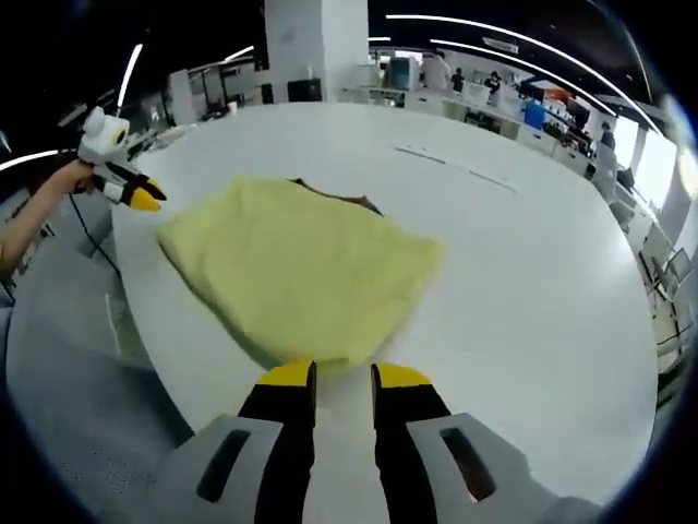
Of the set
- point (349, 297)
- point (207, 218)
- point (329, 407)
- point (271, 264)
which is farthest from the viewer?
point (207, 218)

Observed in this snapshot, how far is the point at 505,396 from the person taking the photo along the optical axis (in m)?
0.129

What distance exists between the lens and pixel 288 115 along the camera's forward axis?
84.2 centimetres

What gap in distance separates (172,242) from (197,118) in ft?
21.952

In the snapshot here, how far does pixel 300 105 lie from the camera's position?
3.423 feet

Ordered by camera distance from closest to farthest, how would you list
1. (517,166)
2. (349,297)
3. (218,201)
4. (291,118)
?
1. (349,297)
2. (218,201)
3. (517,166)
4. (291,118)

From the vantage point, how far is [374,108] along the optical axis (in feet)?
2.868

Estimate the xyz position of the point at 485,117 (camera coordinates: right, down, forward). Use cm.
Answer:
(270.6, -281.1, 318.1)

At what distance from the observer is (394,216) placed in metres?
0.289

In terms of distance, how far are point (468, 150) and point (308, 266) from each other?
0.545 meters

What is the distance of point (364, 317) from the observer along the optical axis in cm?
18.2

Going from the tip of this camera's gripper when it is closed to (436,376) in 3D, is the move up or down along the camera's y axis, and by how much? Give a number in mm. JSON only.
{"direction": "down", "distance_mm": 31}

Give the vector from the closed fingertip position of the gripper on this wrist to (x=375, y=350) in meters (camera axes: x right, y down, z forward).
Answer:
(0.012, 0.013, 0.043)

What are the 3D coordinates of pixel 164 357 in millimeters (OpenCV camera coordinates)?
(-175, 91, 158)

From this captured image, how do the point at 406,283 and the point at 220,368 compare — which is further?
the point at 406,283

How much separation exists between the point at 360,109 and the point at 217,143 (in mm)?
608

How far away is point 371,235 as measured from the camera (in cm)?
25.3

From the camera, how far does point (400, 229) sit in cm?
26.5

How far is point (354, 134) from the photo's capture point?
0.555 m

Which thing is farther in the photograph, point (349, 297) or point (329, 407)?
point (349, 297)

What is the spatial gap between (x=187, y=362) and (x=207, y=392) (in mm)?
38

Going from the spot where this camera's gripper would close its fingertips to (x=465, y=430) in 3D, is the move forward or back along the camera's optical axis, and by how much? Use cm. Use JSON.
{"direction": "back", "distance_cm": 7.7}

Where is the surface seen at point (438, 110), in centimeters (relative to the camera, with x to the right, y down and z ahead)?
(92.2, -150.3, 178.2)

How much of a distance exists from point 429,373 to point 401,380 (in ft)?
0.274

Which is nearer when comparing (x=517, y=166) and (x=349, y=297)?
(x=349, y=297)

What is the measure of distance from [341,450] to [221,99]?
7003 millimetres

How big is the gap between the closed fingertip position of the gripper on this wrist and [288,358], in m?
0.061
